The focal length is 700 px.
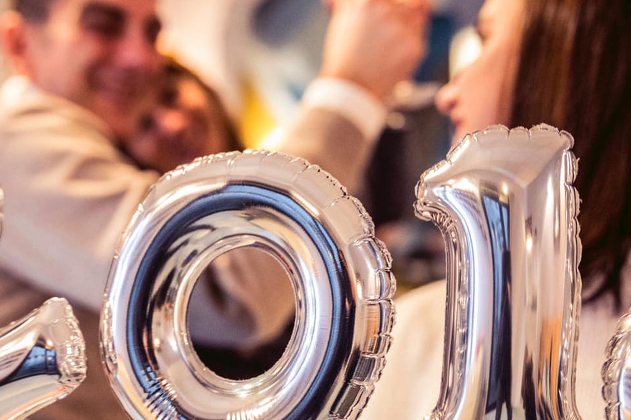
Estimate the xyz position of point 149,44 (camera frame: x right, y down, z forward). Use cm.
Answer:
(-28, -28, 120)

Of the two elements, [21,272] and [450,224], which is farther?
[21,272]

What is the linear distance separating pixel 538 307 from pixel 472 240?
40 mm

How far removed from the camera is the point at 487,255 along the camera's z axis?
0.31 metres

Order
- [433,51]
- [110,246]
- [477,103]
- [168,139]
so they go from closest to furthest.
1. [477,103]
2. [110,246]
3. [168,139]
4. [433,51]

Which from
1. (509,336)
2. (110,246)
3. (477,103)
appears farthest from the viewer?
(110,246)

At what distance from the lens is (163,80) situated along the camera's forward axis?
1425mm

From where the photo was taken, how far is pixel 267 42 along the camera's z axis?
3.60 meters

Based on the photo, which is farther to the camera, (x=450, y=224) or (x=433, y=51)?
(x=433, y=51)

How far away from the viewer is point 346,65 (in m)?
0.86

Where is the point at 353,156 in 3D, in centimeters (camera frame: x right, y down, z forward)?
(4, -6, 83)

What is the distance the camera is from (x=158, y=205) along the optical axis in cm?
34

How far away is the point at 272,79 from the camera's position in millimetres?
3558

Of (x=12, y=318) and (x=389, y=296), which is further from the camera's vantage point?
(x=12, y=318)

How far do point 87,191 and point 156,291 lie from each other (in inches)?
22.2

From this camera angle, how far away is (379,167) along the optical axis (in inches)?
98.5

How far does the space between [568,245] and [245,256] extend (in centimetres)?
56

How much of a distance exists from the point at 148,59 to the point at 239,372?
0.56 m

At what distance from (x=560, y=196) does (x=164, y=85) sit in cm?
122

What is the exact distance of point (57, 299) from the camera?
34 centimetres

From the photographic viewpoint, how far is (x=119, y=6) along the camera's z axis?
1.14 metres

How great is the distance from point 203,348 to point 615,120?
30.5 inches

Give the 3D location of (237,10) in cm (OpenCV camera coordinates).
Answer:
(-38, -97, 350)
